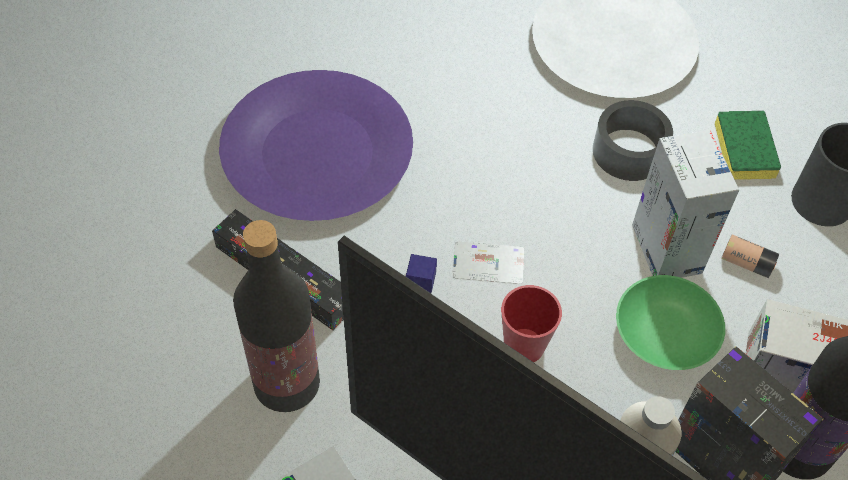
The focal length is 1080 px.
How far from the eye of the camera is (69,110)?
1.457 m

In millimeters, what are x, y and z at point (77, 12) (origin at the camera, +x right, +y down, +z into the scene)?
(-499, -328, 1560)

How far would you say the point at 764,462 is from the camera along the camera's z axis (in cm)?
107.1

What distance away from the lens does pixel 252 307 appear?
1.052 meters

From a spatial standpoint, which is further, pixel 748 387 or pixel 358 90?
pixel 358 90

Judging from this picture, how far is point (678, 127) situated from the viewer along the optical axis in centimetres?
146.5

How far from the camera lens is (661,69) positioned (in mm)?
1512

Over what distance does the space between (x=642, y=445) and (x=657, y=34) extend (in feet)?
3.035

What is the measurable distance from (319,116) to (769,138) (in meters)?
0.597

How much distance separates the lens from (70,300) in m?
1.293

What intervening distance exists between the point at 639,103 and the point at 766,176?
190 mm

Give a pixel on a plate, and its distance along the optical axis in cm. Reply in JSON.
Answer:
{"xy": [316, 145], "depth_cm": 142.8}

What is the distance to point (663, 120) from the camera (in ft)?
4.619

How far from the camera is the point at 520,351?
4.025ft

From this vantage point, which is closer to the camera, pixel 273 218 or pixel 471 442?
pixel 471 442

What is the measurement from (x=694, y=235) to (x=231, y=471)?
23.07 inches

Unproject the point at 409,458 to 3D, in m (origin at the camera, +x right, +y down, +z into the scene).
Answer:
(-0.016, 0.240, 1.190)

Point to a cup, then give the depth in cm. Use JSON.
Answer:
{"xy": [530, 319], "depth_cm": 126.5}

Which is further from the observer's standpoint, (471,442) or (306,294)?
(306,294)
